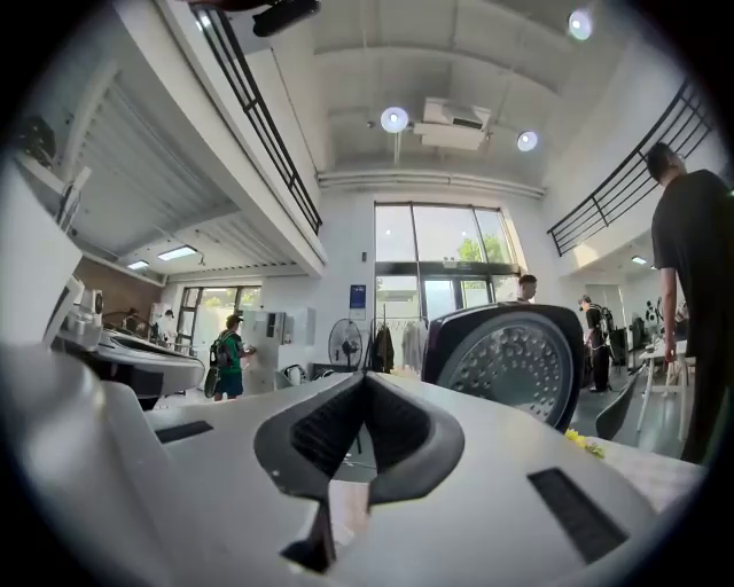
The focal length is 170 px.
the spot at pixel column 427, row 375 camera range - 0.2 metres
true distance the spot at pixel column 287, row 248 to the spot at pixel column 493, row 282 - 4.1 metres
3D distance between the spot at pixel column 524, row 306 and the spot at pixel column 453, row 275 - 3.6 metres
